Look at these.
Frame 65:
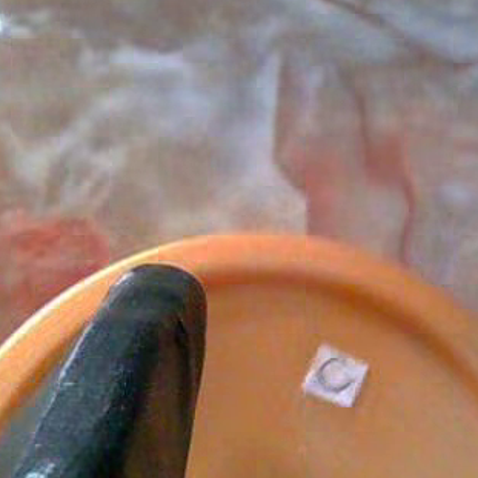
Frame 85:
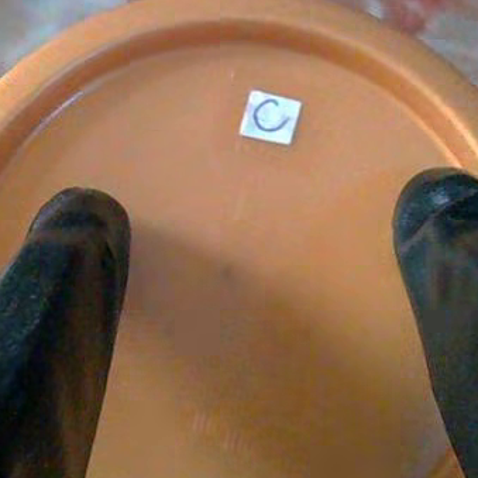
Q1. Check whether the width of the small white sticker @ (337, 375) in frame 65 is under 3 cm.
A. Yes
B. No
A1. A

